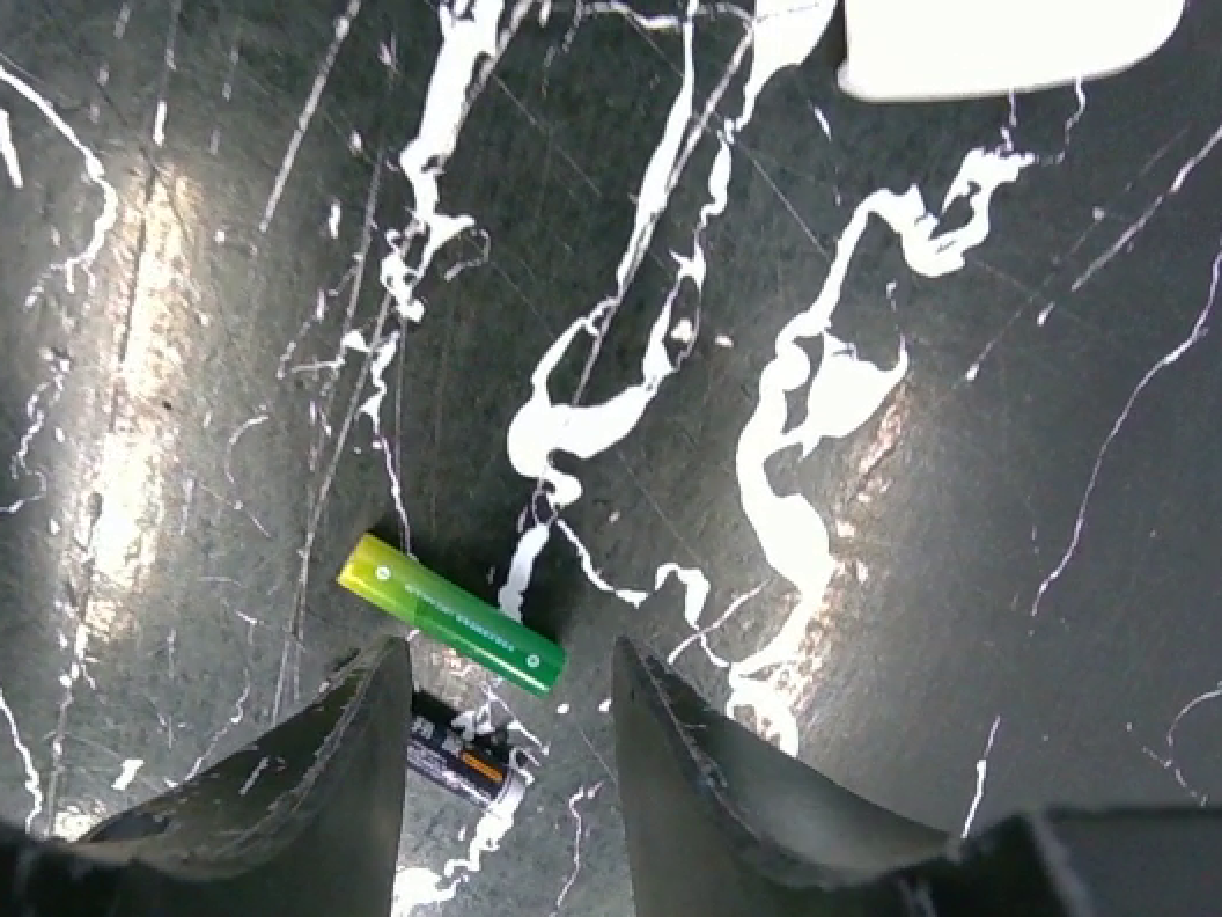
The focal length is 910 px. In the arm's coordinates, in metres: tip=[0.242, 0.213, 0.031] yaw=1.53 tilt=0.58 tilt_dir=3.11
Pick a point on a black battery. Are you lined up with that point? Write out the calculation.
Black battery: pixel (464, 767)
Spot straight below the gripper: (516, 637)
Error right in the picture ≈ -0.010 m
Error up in the picture ≈ -0.026 m
Picture right, in the arm's axes = (cos(yaw), sin(yaw)) = (cos(1.53), sin(1.53)) = (0.041, 0.999)
Picture up, in the arm's axes = (-sin(yaw), cos(yaw)) = (-0.999, 0.041)
Move = error right × picture right + error up × picture up = -0.010 × (0.041, 0.999) + (-0.026) × (-0.999, 0.041) = (0.026, -0.011) m
Goal = tip + move = (0.242, 0.213) + (0.026, -0.011) = (0.268, 0.202) m
Distance to move = √(0.026² + (-0.011)²) = 0.028 m
Lined up (within 0.02 m)? 0.028 ≥ 0.02, so no
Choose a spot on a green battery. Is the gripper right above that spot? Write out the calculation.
Green battery: pixel (452, 614)
Spot straight below the gripper: (516, 637)
Error right in the picture ≈ -0.011 m
Error up in the picture ≈ 0.005 m
Picture right, in the arm's axes = (cos(yaw), sin(yaw)) = (cos(1.53), sin(1.53)) = (0.041, 0.999)
Picture up, in the arm's axes = (-sin(yaw), cos(yaw)) = (-0.999, 0.041)
Move = error right × picture right + error up × picture up = -0.011 × (0.041, 0.999) + 0.005 × (-0.999, 0.041) = (-0.005, -0.011) m
Goal = tip + move = (0.242, 0.213) + (-0.005, -0.011) = (0.237, 0.202) m
Distance to move = √((-0.005)² + (-0.011)²) = 0.012 m
Lined up (within 0.02 m)? 0.012 < 0.02, so yes
